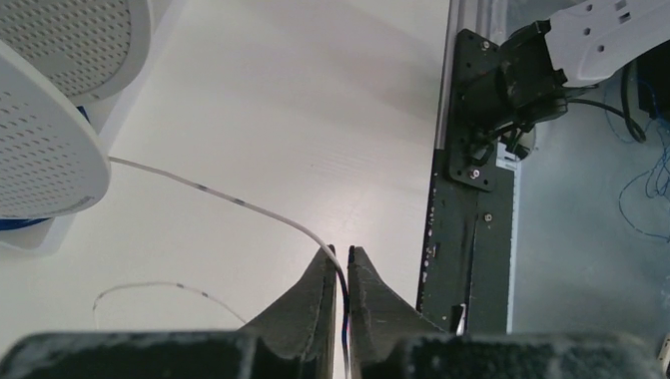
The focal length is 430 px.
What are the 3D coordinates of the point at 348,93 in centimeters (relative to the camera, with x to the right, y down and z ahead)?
(1.5, -10.1, 45.4)

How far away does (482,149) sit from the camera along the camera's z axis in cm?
49.6

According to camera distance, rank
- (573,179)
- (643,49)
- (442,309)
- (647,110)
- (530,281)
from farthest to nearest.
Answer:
(647,110) > (573,179) > (530,281) > (442,309) > (643,49)

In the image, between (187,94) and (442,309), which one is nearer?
(187,94)

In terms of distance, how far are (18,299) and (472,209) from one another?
429 millimetres

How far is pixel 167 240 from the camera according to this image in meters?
0.35

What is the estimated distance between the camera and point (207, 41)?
400 millimetres

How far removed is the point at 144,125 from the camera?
1.190 ft

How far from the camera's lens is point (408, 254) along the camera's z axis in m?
0.45

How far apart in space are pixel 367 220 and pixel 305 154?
92mm

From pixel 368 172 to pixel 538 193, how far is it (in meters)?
0.25

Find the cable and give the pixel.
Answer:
(241, 201)

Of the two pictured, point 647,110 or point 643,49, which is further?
point 647,110

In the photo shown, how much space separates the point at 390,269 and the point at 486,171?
0.17 metres

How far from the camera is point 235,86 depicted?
403mm

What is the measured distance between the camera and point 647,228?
2.068ft

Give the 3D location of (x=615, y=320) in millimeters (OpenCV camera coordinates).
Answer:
(380, 178, 561)

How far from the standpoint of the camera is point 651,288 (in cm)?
60.8
